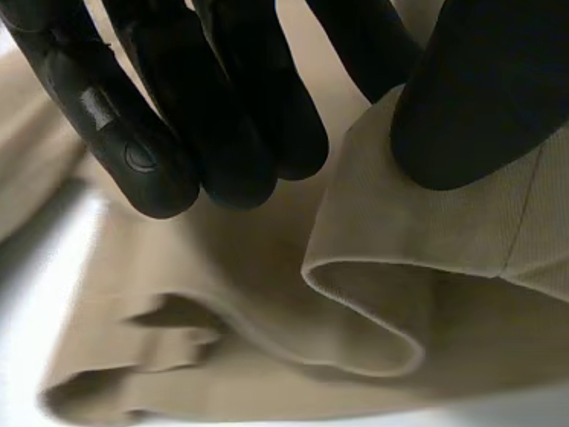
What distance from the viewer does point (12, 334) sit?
0.297 meters

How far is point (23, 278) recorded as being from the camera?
0.320m

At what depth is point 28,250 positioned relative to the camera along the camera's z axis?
0.329 meters

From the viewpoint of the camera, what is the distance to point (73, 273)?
301mm
